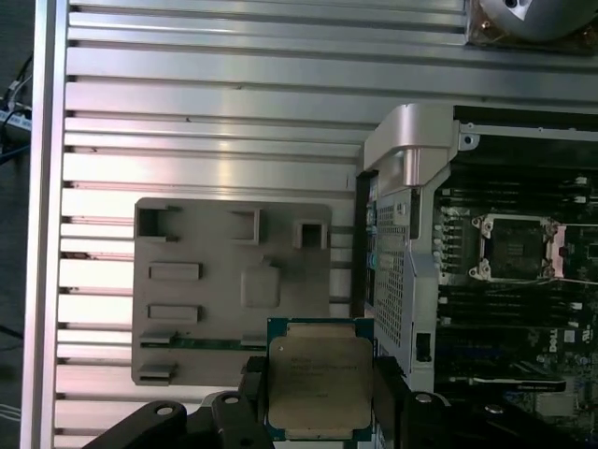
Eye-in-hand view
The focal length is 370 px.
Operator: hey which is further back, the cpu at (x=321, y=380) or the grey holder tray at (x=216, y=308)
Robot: the grey holder tray
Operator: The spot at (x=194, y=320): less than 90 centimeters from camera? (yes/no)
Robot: yes
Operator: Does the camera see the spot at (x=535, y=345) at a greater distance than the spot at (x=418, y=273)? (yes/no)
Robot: yes
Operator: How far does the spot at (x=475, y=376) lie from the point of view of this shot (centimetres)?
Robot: approx. 34.1 centimeters
